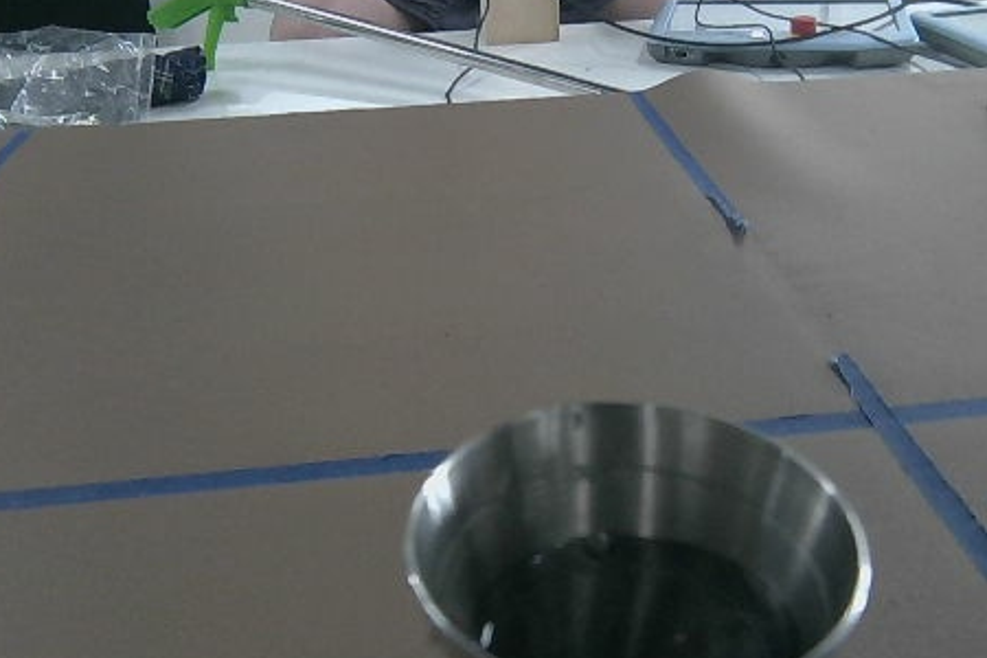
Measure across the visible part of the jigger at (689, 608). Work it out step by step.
True span ≈ 6.6 cm
Edges: (424, 608), (863, 608)
Apparent span = 863 - 424 = 439 px
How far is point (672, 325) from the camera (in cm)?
40.7
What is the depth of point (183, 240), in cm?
49.7
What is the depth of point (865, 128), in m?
0.610
